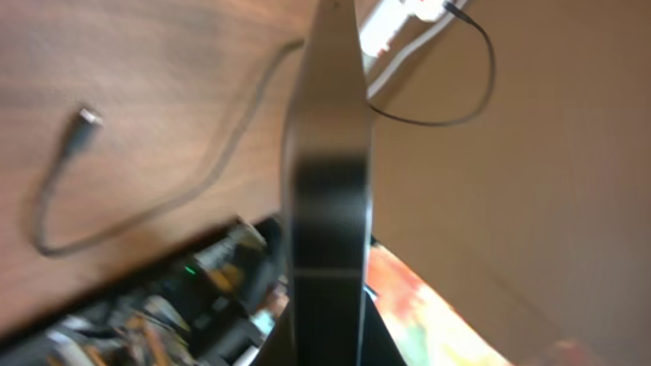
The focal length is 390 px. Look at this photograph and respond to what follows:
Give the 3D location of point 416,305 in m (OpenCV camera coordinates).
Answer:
(0.612, 0.821, 2.594)

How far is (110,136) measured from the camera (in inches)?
10.77

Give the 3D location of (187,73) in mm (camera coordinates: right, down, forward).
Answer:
(-102, -82, 286)

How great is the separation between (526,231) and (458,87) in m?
0.347

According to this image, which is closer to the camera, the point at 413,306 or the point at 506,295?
the point at 506,295

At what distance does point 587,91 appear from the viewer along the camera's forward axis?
0.717 metres

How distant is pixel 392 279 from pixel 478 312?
5.767ft

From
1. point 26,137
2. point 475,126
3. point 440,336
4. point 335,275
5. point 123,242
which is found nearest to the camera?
point 335,275

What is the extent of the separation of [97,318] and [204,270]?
0.144 meters

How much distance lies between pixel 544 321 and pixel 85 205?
3.012 ft

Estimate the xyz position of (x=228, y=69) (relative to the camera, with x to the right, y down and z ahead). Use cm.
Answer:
(-8.1, -9.5, 32.1)

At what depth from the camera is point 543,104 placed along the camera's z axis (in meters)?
0.758

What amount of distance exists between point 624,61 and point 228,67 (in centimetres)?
73.3

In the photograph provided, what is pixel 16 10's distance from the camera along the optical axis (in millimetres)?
169

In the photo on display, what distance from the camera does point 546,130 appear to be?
0.766 meters

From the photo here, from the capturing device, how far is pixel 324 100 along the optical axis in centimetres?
5.2

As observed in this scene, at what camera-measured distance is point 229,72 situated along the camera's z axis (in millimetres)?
325

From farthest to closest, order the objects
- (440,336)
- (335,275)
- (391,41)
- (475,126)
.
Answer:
(440,336) → (475,126) → (391,41) → (335,275)

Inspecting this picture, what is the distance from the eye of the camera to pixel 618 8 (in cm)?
66.7

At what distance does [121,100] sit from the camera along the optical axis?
256 millimetres

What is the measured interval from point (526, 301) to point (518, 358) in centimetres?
14.7

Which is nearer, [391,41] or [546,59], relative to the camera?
[391,41]

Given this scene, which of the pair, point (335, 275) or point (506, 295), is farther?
point (506, 295)
